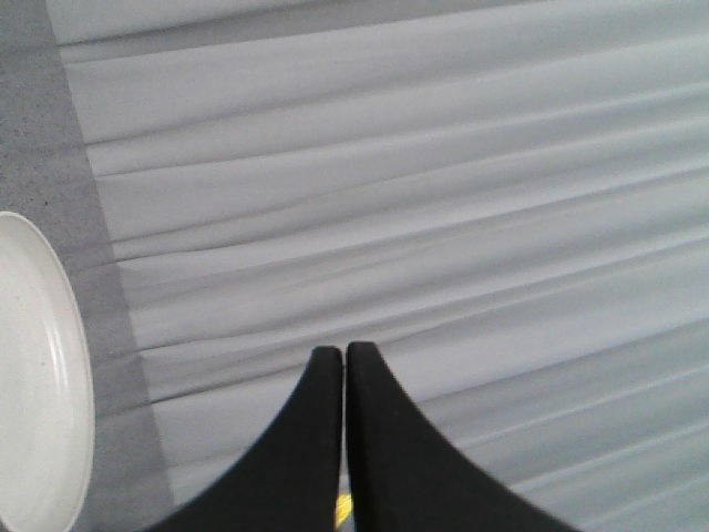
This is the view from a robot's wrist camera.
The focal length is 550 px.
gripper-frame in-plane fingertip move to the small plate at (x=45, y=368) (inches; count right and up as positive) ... -8.3, -6.3
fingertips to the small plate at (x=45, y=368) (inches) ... 14.2
